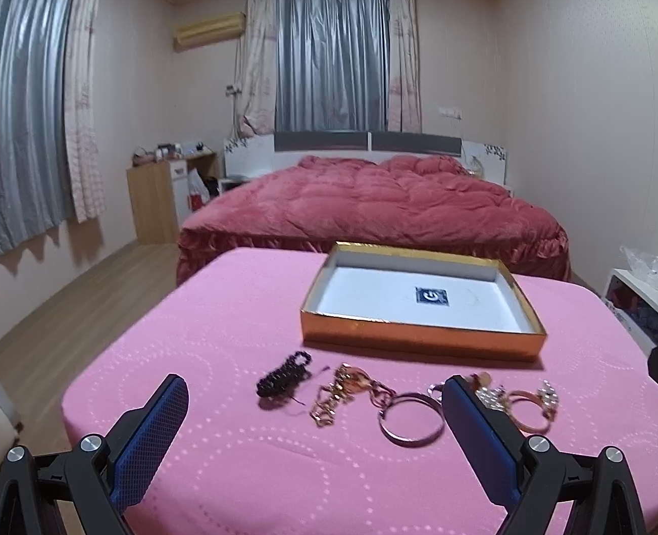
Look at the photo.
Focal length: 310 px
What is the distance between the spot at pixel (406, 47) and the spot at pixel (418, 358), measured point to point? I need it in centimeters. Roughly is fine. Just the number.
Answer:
309
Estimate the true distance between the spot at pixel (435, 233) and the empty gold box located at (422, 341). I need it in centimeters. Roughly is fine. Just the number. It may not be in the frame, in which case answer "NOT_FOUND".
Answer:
86
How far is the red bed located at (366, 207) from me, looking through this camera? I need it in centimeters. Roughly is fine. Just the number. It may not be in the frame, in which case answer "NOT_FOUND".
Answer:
118
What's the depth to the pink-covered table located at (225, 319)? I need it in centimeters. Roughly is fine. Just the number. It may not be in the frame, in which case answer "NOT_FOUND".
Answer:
40
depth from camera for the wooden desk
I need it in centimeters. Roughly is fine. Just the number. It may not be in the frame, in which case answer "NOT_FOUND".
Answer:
231
